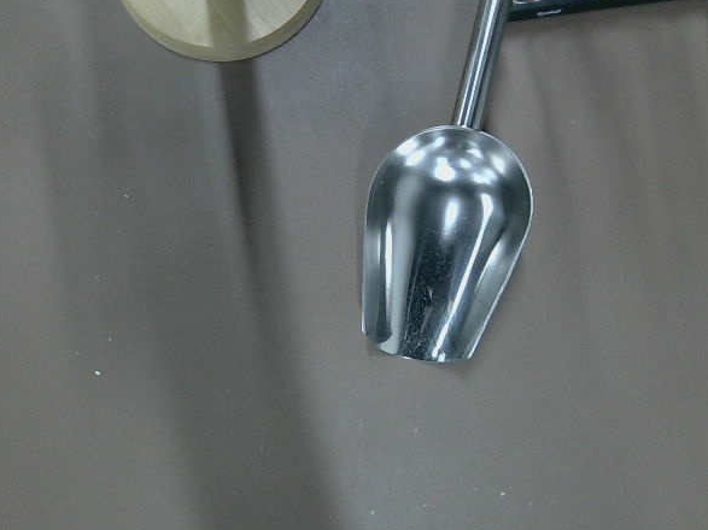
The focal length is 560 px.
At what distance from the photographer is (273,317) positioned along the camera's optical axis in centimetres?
36.6

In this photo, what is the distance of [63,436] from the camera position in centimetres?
36.7

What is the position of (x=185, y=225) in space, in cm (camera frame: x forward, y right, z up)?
(36.9, -11.2, 2.6)

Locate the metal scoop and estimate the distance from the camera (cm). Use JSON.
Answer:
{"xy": [445, 258], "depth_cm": 33.8}

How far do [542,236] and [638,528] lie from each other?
19.6 centimetres

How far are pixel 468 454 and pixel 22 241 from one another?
0.327 m

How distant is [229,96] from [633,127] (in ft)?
0.876

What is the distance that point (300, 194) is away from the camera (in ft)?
1.209

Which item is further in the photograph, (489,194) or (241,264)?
(241,264)

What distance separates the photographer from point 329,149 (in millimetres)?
369

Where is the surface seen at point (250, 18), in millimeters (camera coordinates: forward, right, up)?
(363, -68, 161)

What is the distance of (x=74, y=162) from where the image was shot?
1.221 ft

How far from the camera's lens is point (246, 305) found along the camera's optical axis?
36.7 cm

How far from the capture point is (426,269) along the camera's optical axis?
1.115 ft

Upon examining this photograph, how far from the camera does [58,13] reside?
375 mm

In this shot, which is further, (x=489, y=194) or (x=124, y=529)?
(x=124, y=529)

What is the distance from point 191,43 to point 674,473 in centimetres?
41.9
